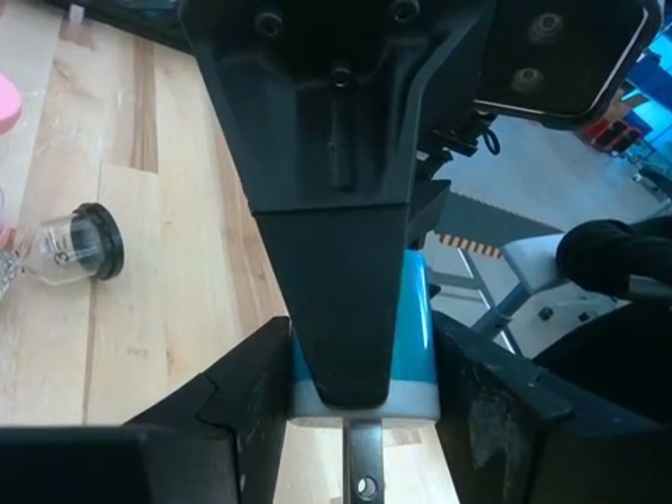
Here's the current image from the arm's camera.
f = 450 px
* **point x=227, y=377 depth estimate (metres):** 0.07
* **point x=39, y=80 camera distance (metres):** 0.36
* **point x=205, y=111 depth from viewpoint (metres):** 0.45
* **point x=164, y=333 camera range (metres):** 0.27
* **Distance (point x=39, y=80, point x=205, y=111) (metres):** 0.14
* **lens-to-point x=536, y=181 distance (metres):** 3.02
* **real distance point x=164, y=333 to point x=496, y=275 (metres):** 2.14
